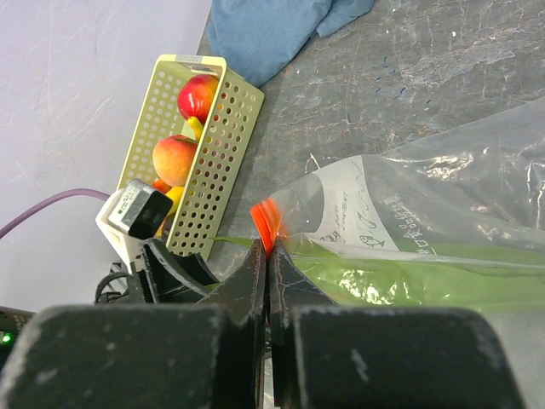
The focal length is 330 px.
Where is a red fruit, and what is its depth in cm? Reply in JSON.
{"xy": [196, 98], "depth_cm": 47.2}
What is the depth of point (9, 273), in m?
0.598
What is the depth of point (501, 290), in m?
0.254
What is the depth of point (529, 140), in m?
0.263
